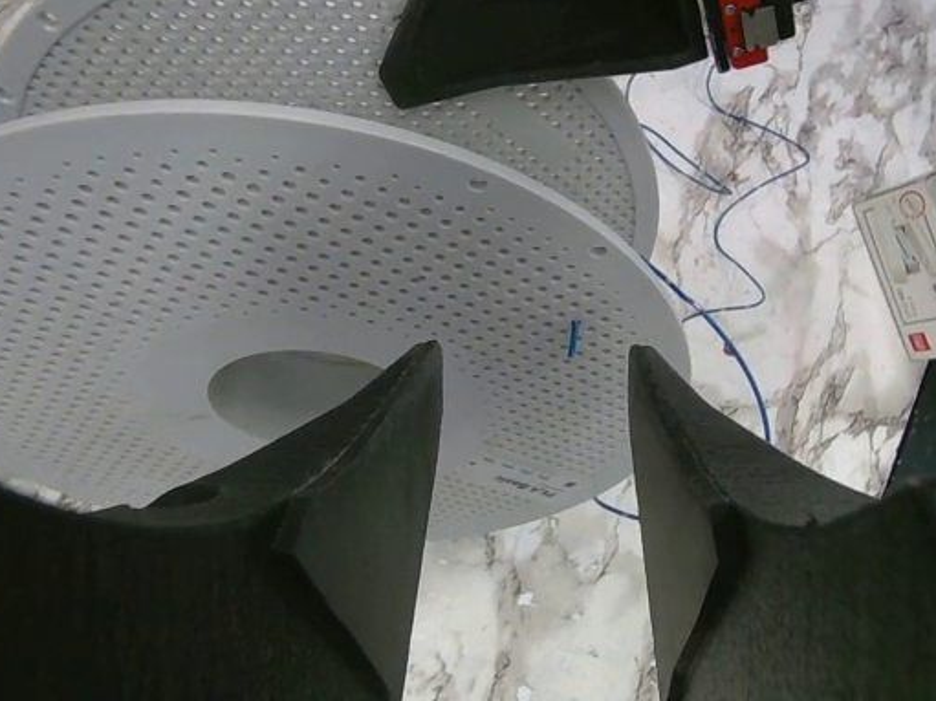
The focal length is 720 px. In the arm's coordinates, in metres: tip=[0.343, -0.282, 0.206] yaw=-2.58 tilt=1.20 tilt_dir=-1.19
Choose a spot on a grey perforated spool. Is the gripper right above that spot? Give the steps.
Grey perforated spool: pixel (261, 13)
Going straight down, the gripper lands at: (491, 377)
Gap right in the image ≈ -0.060 m
Gap up in the image ≈ 0.081 m
Image right, in the arm's axes = (cos(yaw), sin(yaw)) = (cos(-2.58), sin(-2.58)) = (-0.846, -0.533)
Image up, in the arm's axes = (-sin(yaw), cos(yaw)) = (0.533, -0.846)
Move = gap right × image right + gap up × image up = -0.060 × (-0.846, -0.533) + 0.081 × (0.533, -0.846) = (0.094, -0.037) m
Goal = tip + move = (0.343, -0.282) + (0.094, -0.037) = (0.437, -0.319) m
Length of the move = √(0.094² + (-0.037)²) = 0.101 m
Lined up (within 0.02 m)? 0.101 ≥ 0.02, so no
